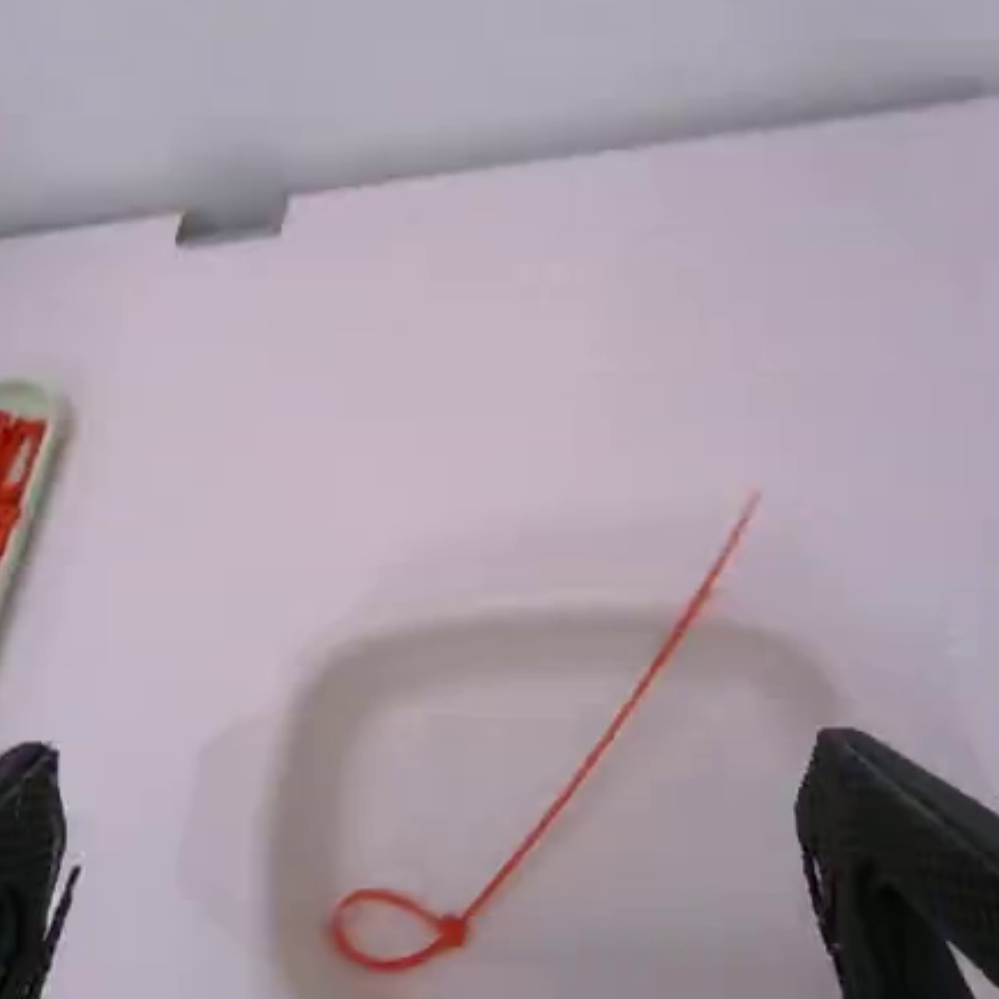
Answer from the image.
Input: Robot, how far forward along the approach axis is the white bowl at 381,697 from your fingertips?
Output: Roughly 19.2 cm.
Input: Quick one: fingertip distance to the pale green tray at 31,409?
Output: Roughly 42.7 cm.
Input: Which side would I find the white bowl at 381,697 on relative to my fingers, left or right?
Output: Left.
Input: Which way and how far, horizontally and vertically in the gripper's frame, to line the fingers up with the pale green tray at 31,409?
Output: 20.9 cm left; 10.8 cm down.
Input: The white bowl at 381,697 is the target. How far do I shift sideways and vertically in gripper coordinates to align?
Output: 2.0 cm left; 15.4 cm down.
